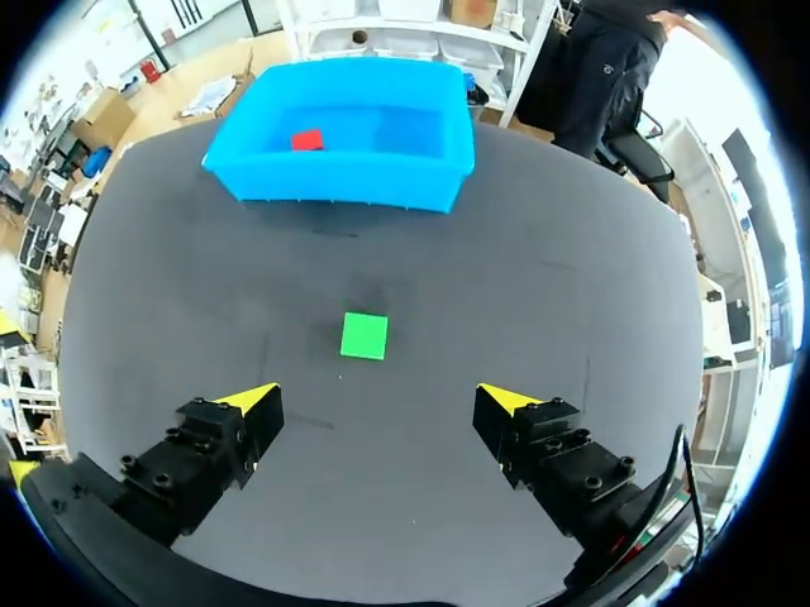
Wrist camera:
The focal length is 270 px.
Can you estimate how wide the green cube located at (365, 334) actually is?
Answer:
30 mm wide.
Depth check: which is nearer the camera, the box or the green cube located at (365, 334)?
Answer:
The nearer one is the green cube.
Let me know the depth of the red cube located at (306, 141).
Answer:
Roughly 217 mm from the viewpoint.
